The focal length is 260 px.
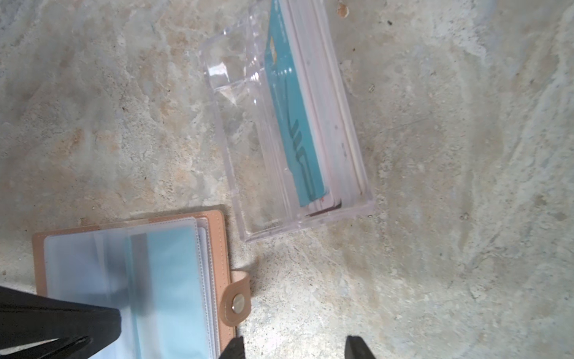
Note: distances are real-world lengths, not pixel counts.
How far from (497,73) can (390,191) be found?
0.306 ft

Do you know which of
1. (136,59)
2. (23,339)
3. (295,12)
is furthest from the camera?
(136,59)

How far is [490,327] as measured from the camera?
0.485 ft

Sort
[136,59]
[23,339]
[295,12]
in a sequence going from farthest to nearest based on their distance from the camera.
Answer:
[136,59] > [23,339] > [295,12]

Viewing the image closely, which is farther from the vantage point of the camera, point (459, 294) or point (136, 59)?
point (136, 59)

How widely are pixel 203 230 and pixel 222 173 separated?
0.04m

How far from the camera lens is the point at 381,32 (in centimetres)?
17.8

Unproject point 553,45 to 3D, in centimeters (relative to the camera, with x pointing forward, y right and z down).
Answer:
(15.6, 16.1, -7.5)

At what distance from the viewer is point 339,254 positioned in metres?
0.17

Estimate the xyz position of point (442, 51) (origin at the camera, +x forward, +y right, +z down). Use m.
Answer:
(0.168, 0.100, -0.076)

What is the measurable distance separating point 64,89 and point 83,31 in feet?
0.15

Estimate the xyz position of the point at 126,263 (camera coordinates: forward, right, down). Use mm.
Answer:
(196, -123, 61)

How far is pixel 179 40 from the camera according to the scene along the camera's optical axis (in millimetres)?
208

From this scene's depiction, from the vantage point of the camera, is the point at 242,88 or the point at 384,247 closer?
the point at 384,247

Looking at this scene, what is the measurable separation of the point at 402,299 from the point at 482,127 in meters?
0.11

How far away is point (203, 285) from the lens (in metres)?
0.18

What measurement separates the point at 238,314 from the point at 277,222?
60mm

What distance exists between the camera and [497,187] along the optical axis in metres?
0.15

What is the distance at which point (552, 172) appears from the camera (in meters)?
0.15

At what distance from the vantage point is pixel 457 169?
0.520ft

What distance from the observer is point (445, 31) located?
0.555 ft

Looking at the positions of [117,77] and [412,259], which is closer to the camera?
[412,259]

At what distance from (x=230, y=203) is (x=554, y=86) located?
0.707 feet
